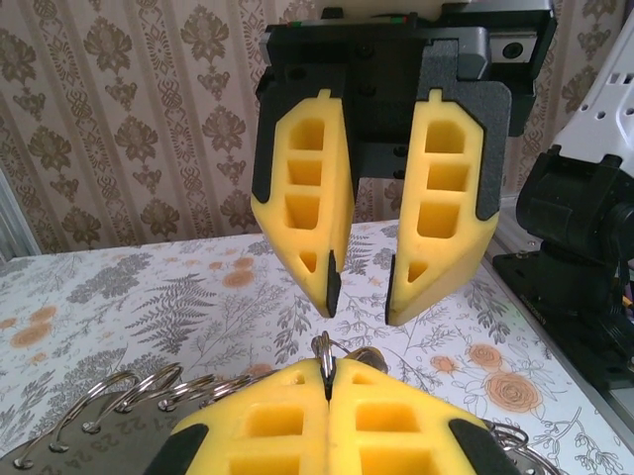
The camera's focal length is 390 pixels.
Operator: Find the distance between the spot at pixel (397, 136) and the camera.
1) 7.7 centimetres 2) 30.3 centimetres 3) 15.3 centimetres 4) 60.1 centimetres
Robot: 3)
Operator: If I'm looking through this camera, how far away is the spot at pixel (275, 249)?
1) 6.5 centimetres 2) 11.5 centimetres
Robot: 2)
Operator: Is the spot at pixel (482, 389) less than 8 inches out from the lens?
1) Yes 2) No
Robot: 2)
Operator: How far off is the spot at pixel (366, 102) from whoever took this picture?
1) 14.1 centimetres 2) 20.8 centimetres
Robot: 1)
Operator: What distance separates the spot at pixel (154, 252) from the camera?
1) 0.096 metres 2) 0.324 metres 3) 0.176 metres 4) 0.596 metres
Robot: 4)
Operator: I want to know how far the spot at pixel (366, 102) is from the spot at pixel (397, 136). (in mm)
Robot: 21 millimetres.
